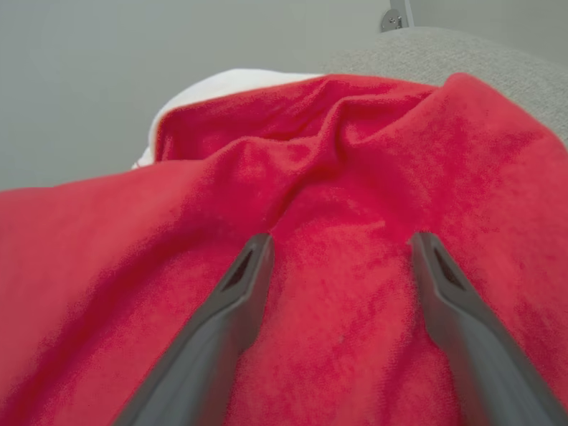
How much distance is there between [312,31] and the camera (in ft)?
1.56

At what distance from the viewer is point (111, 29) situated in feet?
1.34

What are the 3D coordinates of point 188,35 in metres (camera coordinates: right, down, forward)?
(-0.112, -0.212, 0.435)

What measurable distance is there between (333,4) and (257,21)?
0.11m

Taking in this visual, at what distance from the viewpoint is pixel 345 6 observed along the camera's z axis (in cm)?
47.0

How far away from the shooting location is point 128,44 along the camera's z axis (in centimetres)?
42.3

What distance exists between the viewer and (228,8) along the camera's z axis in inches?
16.95

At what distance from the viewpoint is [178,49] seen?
1.447 ft

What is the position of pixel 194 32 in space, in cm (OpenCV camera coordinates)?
(-10.5, -21.6, 43.5)

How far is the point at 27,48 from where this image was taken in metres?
0.40

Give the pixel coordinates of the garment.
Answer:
[329,173]

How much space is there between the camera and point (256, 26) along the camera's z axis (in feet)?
1.48
